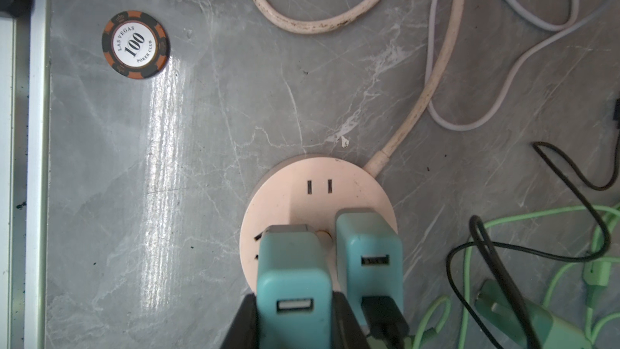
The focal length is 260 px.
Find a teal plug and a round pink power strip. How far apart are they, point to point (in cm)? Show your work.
Teal plug: at (293, 274), depth ≈ 8.5 cm
Round pink power strip: at (295, 191), depth ≈ 15.6 cm
Offset across the image ≈ 1.7 cm
Depth offset = 15.6 - 8.5 = 7.1 cm
Distance = √(offset across the image² + depth offset²) = √(1.7² + 7.1²) = 7.3 cm
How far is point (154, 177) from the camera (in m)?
0.175
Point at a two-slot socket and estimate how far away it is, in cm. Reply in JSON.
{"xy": [320, 186], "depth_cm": 15.7}
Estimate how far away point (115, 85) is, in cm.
16.8
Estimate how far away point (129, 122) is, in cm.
17.1
